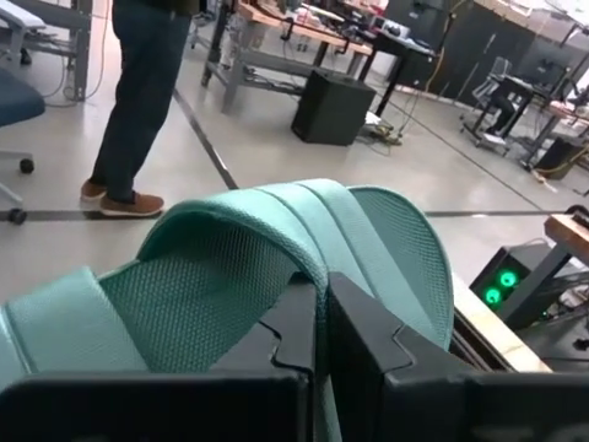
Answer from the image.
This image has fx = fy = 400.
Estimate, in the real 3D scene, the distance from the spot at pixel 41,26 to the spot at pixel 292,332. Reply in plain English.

Roughly 2.03 metres in a straight line.

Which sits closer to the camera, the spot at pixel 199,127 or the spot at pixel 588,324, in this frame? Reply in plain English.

Should be the spot at pixel 588,324.

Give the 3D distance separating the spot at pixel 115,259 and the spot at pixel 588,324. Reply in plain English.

My estimate is 2.43 metres.

